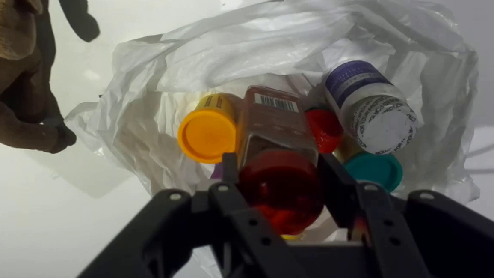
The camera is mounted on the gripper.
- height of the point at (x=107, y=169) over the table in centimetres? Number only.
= 0.0
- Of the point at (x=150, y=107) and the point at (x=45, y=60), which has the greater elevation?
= point at (x=150, y=107)
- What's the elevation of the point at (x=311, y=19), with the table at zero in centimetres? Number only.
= 4.8
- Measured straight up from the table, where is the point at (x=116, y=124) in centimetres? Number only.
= 6.6
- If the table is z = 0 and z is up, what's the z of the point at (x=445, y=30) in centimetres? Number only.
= 2.8
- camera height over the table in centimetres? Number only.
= 27.7
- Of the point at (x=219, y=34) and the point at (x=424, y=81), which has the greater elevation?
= point at (x=219, y=34)
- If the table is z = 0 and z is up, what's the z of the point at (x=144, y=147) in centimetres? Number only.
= 6.0
